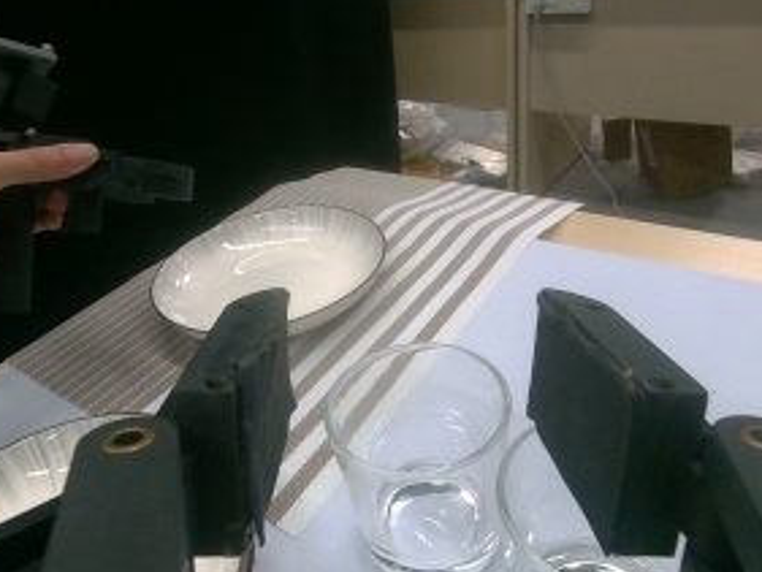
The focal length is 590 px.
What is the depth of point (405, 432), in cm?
27.5
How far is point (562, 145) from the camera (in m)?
2.026
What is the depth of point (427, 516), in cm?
22.2
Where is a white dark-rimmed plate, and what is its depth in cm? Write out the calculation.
Position in the image: (275, 264)
Opposite edges: (158, 271), (378, 271)
Size in the image = 378 - 158 = 220 px
Physical size ≈ 17.6 cm
Distance from the camera = focal length × physical size / size in the image = 590 × 17.6 / 220 = 47.2 cm
